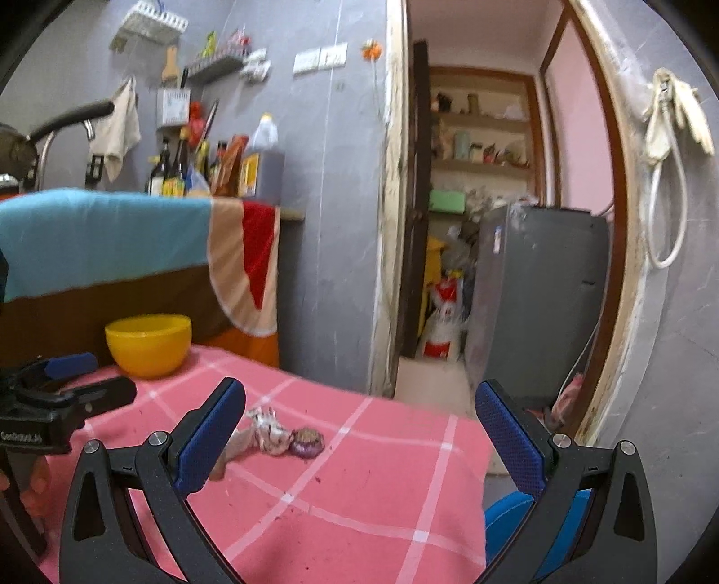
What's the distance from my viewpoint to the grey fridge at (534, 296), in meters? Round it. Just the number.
0.87
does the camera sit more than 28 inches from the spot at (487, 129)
Yes
